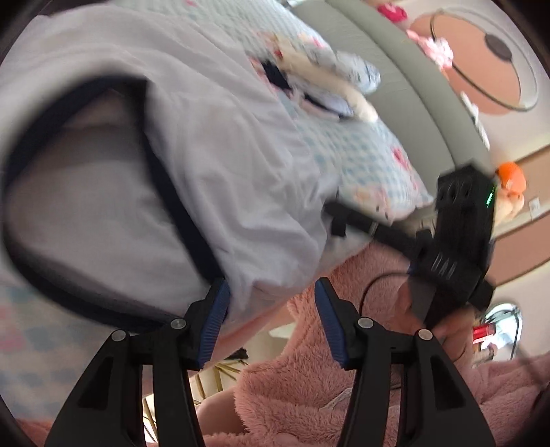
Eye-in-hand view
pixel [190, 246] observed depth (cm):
10.8
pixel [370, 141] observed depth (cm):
39.0
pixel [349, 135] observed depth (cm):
38.5
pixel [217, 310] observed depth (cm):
8.7
